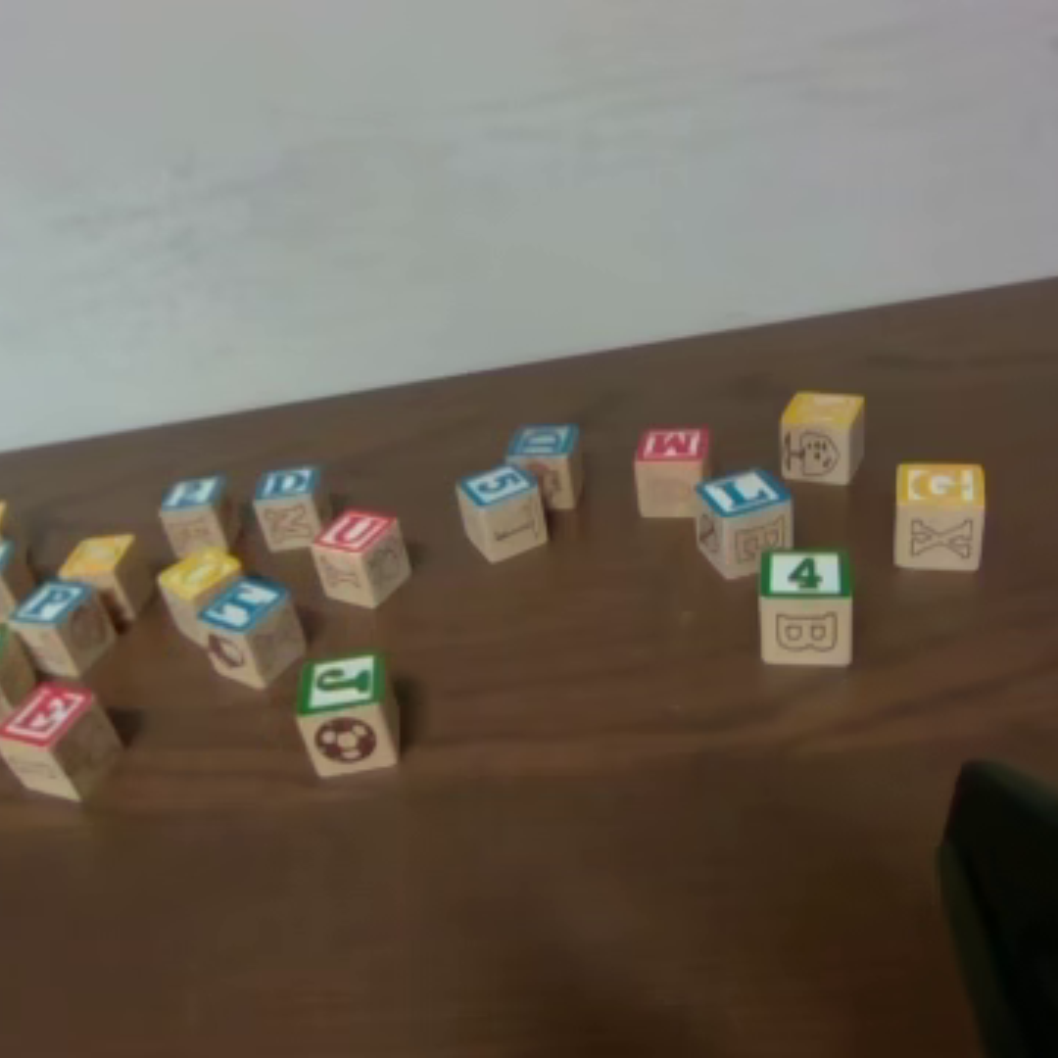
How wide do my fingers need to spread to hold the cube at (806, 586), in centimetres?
3 centimetres
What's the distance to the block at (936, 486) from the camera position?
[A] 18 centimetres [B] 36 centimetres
[B]
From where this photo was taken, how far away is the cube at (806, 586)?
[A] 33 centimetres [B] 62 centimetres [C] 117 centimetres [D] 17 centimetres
[A]
